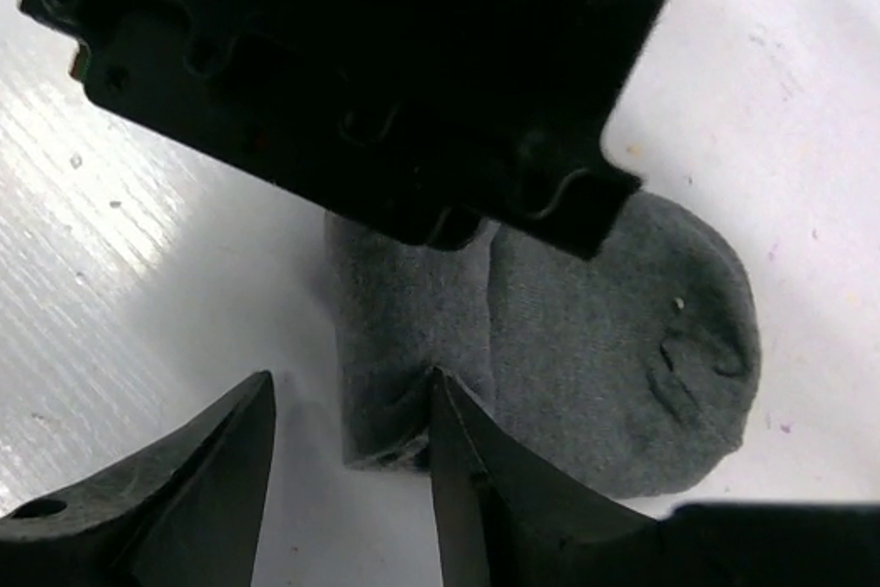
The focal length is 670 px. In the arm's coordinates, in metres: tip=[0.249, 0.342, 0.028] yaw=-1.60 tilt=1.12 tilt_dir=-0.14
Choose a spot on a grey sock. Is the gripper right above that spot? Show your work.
Grey sock: pixel (413, 315)
Spot straight below the gripper: (342, 393)
Error right in the image ~ 0.014 m
Error up in the image ~ 0.017 m
Image right, in the arm's axes = (cos(yaw), sin(yaw)) = (cos(-1.60), sin(-1.60)) = (-0.029, -1.000)
Image up, in the arm's axes = (-sin(yaw), cos(yaw)) = (1.000, -0.029)
Move = error right * image right + error up * image up = 0.014 * (-0.029, -1.000) + 0.017 * (1.000, -0.029) = (0.017, -0.014) m
Target = tip + move = (0.249, 0.342) + (0.017, -0.014) = (0.266, 0.328) m
Length of the move = sqrt(0.017**2 + (-0.014)**2) = 0.022 m
Lined up (within 0.02 m)? 0.022 >= 0.02, so no
